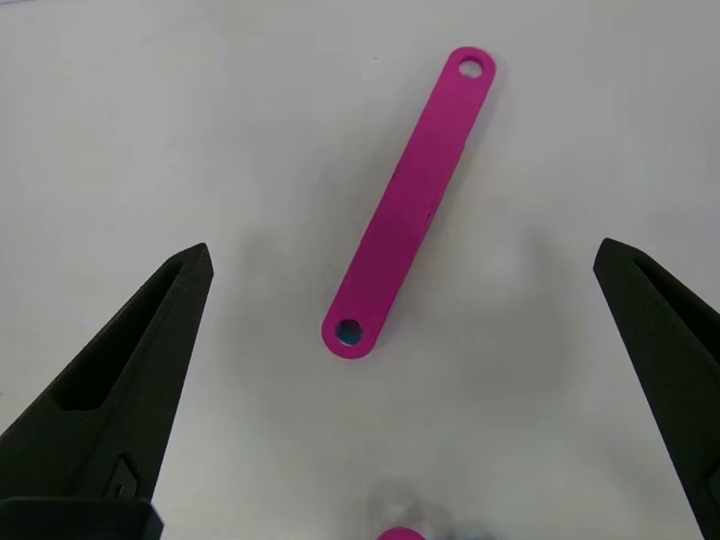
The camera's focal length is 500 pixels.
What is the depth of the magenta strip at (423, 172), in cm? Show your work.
Real size ≈ 12.9 cm
Endpoints: (339, 355), (480, 49)
Size in pixels = sqrt((480 - 339)^2 + (355 - 49)^2) = 337 px
Distance from the camera = focal length * real size / size in pixels = 500 * 12.9 / 337 = 19.1 cm
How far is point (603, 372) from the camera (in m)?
0.18
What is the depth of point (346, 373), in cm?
18.2
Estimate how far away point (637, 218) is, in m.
0.20
